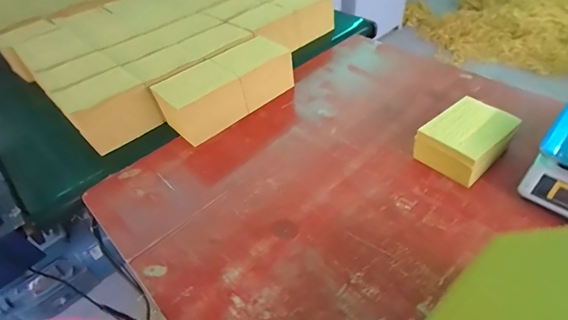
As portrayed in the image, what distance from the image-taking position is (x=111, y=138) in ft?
2.810

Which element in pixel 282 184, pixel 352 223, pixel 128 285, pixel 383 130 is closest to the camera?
pixel 352 223

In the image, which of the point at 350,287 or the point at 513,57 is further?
the point at 513,57

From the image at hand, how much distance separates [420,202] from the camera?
2.017 ft

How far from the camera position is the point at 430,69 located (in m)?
0.914

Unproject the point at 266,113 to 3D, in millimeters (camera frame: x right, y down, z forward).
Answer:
(-43, -116, 852)

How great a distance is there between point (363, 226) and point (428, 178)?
17.1cm

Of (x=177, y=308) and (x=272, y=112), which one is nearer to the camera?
(x=177, y=308)

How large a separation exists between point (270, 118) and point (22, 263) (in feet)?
1.940

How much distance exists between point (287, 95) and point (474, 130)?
44.5cm

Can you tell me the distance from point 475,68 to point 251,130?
7.150 ft

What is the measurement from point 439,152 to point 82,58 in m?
0.858

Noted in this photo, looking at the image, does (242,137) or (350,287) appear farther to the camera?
(242,137)

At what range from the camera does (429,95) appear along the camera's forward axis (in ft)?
2.765

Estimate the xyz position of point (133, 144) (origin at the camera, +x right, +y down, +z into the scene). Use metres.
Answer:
(-0.361, -0.038, 0.825)

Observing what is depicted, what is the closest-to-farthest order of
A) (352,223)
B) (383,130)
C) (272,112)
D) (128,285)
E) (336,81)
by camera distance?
(352,223) < (383,130) < (272,112) < (336,81) < (128,285)

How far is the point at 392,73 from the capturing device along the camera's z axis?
0.913 m

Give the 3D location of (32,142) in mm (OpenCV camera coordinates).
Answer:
(-681, -47, 932)

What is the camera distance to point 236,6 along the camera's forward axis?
3.595 feet

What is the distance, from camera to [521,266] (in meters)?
0.244

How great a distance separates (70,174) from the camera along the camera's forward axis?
3.461 feet

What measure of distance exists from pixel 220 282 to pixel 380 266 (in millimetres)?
251

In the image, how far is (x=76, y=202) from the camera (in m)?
0.691
